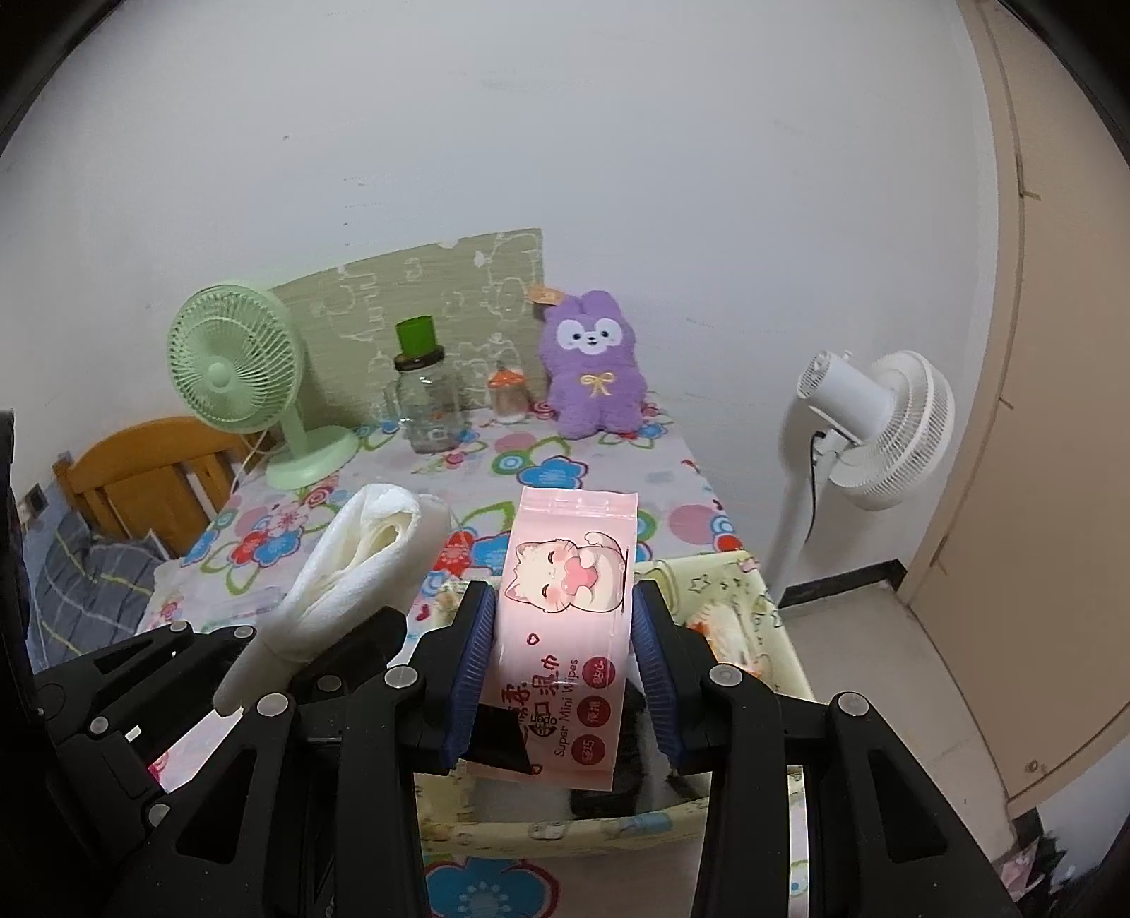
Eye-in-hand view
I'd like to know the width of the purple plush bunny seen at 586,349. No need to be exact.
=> 122 mm.
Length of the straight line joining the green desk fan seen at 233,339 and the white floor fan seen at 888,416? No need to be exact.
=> 929 mm.
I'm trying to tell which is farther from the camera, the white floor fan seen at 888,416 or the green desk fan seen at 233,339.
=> The white floor fan.
